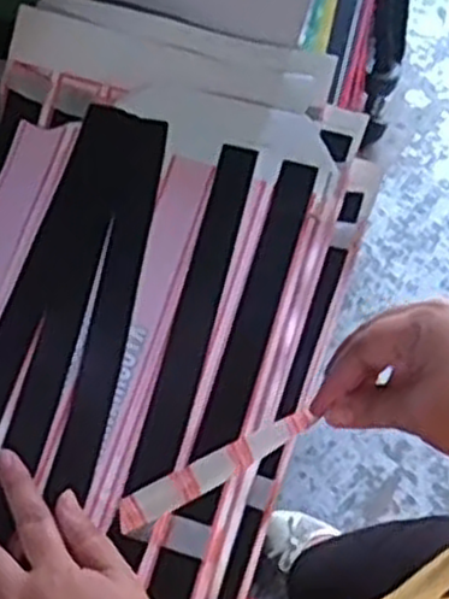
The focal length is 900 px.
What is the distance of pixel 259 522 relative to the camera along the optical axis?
21.22 inches

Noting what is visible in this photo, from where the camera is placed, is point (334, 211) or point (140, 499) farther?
point (334, 211)

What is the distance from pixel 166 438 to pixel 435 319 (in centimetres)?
17.5

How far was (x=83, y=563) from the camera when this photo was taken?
48.8 cm

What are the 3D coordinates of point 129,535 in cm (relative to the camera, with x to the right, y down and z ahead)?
(-5.4, 13.2, 51.1)

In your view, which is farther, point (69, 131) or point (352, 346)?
point (69, 131)

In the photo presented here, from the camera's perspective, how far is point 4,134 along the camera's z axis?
1.989 feet

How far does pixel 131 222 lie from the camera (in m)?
0.581

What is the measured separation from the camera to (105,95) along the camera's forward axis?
61.3cm

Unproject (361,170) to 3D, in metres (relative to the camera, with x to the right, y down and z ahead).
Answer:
(0.093, -0.088, 0.617)

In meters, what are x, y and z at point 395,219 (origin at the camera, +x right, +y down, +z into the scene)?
(0.279, -0.132, 1.491)

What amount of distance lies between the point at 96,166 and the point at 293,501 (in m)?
0.823

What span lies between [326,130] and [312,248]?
85mm

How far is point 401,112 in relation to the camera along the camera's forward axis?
1.564 m

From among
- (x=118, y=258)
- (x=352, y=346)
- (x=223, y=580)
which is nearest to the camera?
(x=352, y=346)

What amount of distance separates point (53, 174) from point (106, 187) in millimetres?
39

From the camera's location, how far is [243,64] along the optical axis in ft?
2.022

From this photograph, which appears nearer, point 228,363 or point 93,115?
point 228,363

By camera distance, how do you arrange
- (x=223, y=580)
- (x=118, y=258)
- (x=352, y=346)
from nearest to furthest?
(x=352, y=346) → (x=223, y=580) → (x=118, y=258)

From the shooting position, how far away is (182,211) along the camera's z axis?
588mm

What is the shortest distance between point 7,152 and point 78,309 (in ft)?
0.414

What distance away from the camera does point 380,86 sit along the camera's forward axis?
141.9 cm

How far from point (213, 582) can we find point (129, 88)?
0.326 meters
